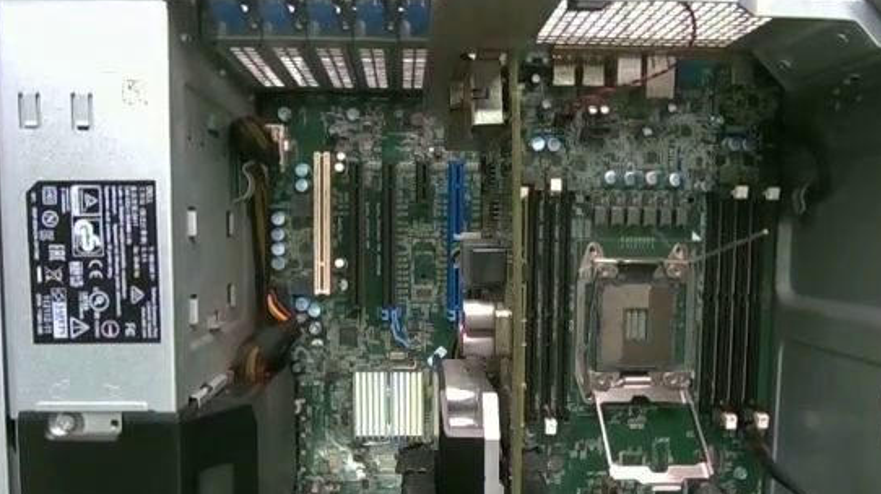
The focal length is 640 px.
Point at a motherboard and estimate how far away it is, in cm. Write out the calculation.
Position in the image: (649, 195)
Edge pixels: (277, 290), (769, 298)
Size in pixels = √((769 − 277)² + (298 − 290)²) = 492 px
Actual size ≈ 31.3 cm
Depth = focal length × actual size ÷ size in pixels = 640 × 31.3 ÷ 492 = 40.7 cm
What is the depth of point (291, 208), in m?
0.393
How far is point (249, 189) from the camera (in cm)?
35.1
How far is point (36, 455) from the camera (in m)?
0.253
